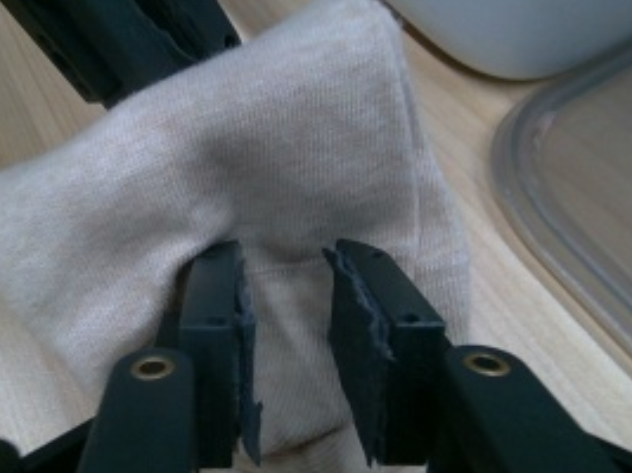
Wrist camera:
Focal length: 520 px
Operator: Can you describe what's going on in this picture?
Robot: A dark two-fingered gripper is positioned over a crumpled pale cloth on a light wood-grain surface, with another dark mechanical part and some containers or lids partly visible around it.
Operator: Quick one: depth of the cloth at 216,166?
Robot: About 86 millimeters.
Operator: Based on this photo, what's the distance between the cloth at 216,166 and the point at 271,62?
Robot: About 19 millimeters.
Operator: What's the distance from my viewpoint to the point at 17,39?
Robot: About 153 millimeters.
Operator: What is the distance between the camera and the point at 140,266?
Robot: About 83 millimeters.
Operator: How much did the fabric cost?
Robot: Can't tell from the photo.
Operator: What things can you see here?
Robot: Pale cloth, dark gripper fingers, another dark mechanical part, a clear rounded-edged plastic item, a whitish rounded object, wood-grain surface.
